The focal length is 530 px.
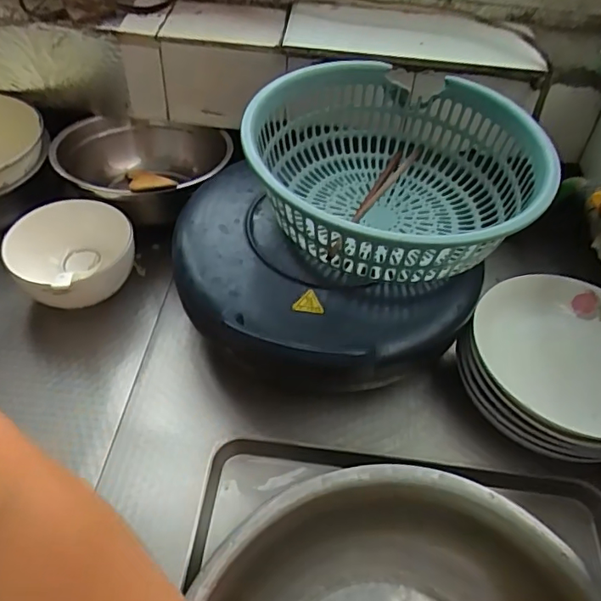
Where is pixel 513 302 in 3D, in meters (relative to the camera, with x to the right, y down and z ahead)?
(0.227, 0.002, 0.563)

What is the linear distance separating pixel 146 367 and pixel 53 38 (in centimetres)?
40.8

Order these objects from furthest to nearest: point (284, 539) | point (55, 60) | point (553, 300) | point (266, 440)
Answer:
point (55, 60) → point (553, 300) → point (266, 440) → point (284, 539)

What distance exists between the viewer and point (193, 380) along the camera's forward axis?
0.54 meters

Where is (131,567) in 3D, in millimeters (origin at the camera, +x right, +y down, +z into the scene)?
(-89, 142, 281)

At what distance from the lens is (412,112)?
23.43 inches

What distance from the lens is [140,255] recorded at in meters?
0.65

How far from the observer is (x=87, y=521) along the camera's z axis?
265mm

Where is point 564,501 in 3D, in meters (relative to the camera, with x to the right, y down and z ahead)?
(0.247, 0.187, 0.494)

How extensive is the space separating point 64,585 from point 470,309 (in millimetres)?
391

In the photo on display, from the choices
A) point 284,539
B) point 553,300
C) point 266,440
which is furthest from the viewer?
point 553,300

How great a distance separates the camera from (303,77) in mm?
545

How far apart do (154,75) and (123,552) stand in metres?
0.57

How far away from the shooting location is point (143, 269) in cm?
63.9

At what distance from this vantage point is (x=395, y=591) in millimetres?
488

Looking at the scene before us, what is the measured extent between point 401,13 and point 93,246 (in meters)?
0.47

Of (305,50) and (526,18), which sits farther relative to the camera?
(526,18)

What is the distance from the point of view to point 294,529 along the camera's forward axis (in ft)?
1.46

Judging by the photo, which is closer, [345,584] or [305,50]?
[345,584]

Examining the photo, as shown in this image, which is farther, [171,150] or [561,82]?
[171,150]

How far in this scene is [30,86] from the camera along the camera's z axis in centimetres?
68.6

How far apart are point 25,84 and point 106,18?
0.15 meters

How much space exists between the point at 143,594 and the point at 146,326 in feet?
1.10
